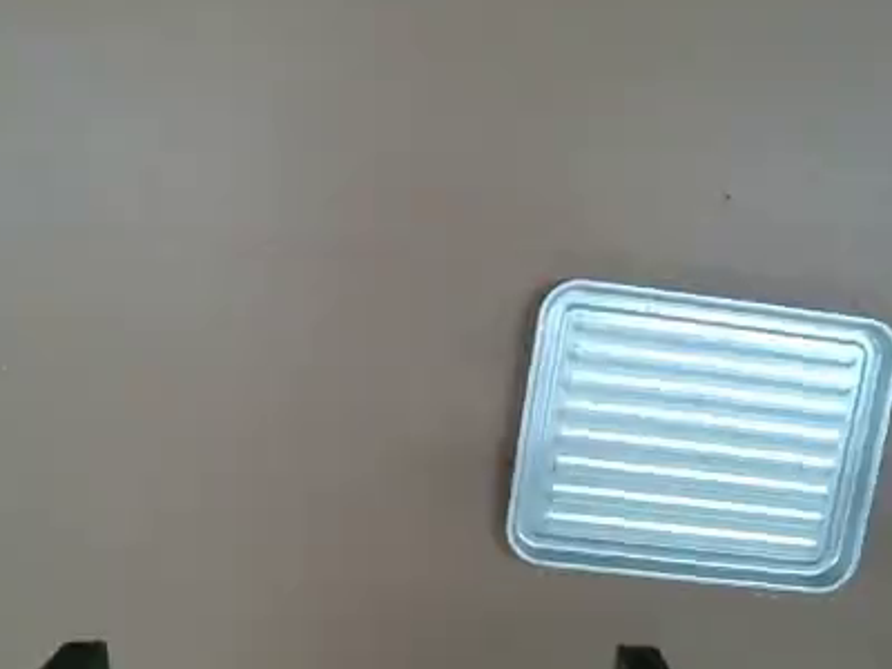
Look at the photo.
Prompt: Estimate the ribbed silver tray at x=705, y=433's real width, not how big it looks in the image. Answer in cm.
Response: 25.7 cm

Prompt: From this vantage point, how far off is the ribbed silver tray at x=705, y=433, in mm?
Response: 605 mm

